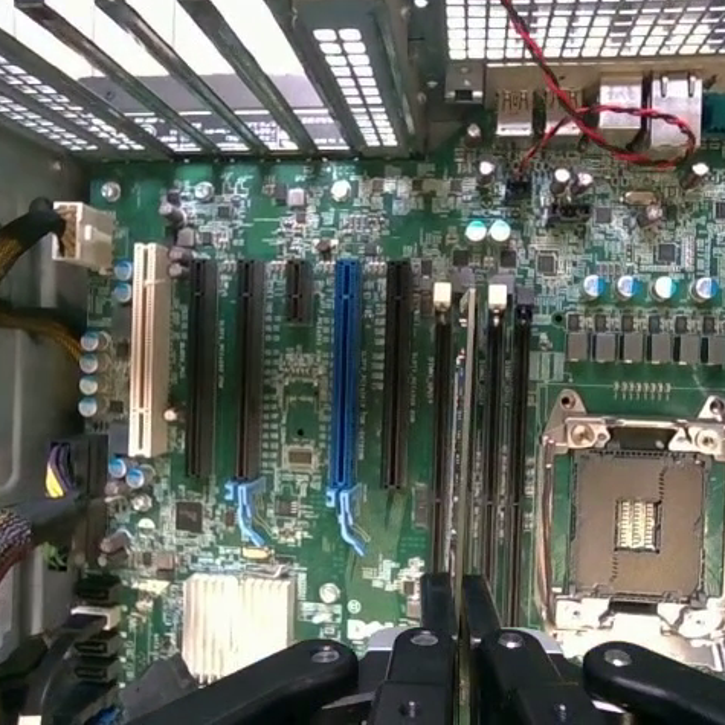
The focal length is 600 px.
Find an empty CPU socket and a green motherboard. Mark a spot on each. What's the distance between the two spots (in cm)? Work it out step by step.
Empty CPU socket: at (638, 519), depth ~ 23.4 cm
Green motherboard: at (286, 406), depth ~ 25.0 cm
Gap in the image plane ~ 14.7 cm
Depth gap = 25.0 - 23.4 = 1.6 cm
Distance = sqrt(gap in the image plane**2 + depth gap**2) = sqrt(14.7**2 + 1.6**2) = 14.8 cm
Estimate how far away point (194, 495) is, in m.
0.254
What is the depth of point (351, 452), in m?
0.241
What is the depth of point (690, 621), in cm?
22.9
